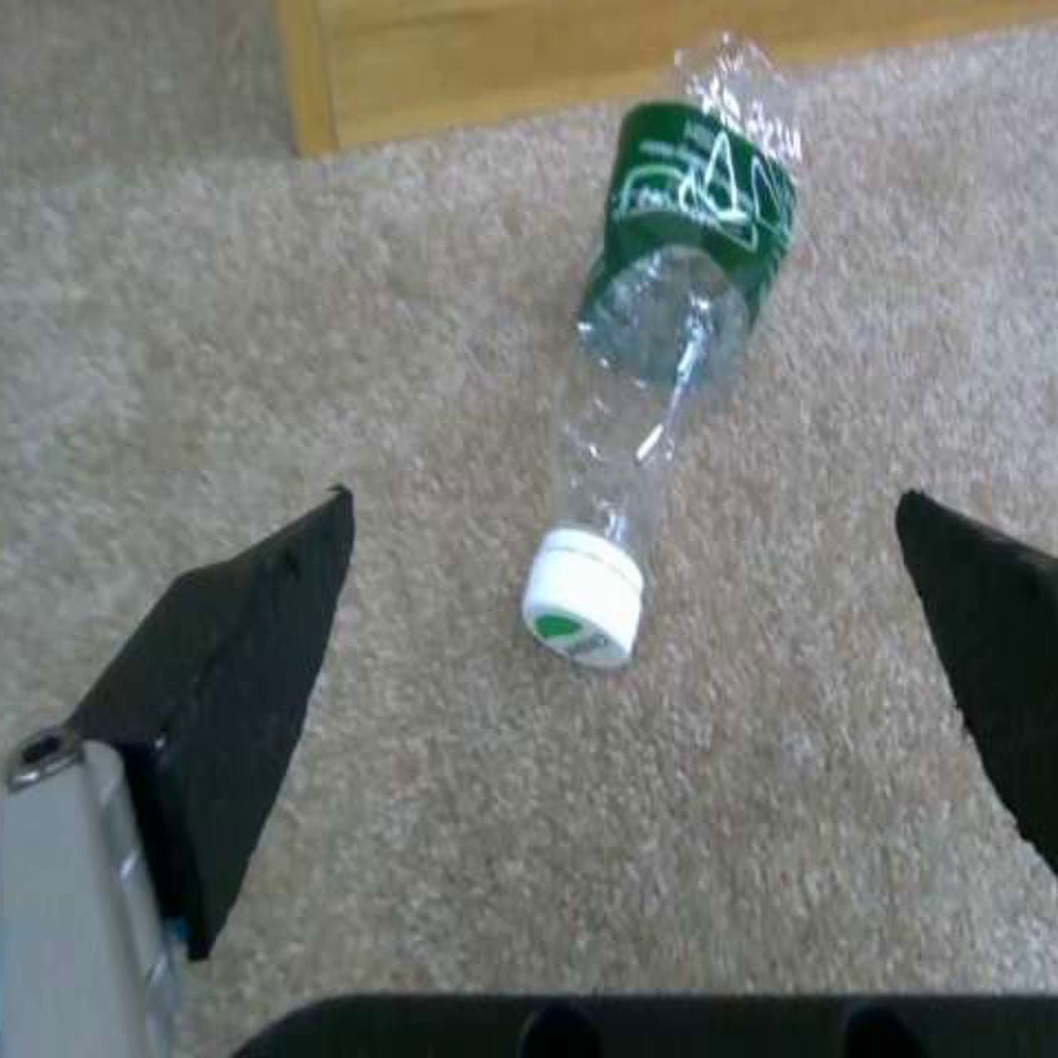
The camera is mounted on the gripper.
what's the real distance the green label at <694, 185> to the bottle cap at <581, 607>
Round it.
That's roughly 4 in.
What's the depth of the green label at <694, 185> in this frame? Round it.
9 in from the camera.
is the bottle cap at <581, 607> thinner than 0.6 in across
No
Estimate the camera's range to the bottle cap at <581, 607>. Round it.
Close to 7 in.
